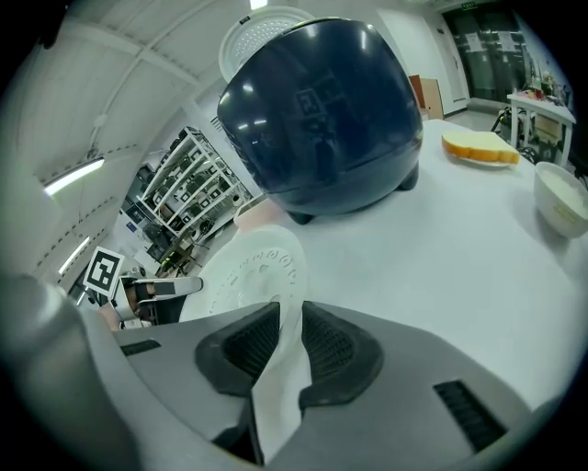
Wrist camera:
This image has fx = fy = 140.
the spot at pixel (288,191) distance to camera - 0.17 m.
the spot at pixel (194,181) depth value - 2.37 m.
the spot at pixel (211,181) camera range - 2.48 m.
